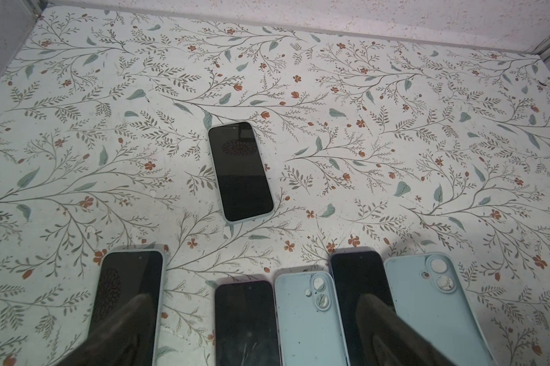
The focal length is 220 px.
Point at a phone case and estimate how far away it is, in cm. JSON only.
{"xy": [314, 352], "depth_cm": 25.0}
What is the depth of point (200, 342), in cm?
24.8
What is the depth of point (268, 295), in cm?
26.3
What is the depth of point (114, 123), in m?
0.350
